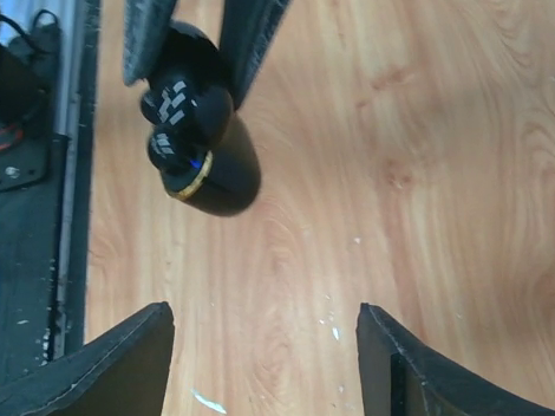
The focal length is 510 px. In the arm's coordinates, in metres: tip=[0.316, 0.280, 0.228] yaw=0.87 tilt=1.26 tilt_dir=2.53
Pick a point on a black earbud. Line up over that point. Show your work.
Black earbud: at (198, 150)
Going straight down, the gripper lands at: (357, 393)
Gap right in the picture ≈ -0.009 m
Gap up in the picture ≈ 0.040 m
Picture right, in the arm's axes = (cos(yaw), sin(yaw)) = (cos(0.87), sin(0.87)) = (0.645, 0.764)
Picture up, in the arm's axes = (-sin(yaw), cos(yaw)) = (-0.764, 0.645)
Move = gap right × picture right + gap up × picture up = -0.009 × (0.645, 0.764) + 0.040 × (-0.764, 0.645) = (-0.036, 0.019) m
Goal = tip + move = (0.316, 0.280) + (-0.036, 0.019) = (0.280, 0.299) m
Distance to move = √((-0.036)² + 0.019²) = 0.041 m
Lined up before the move (within 0.02 m)? 0.041 ≥ 0.02, so no
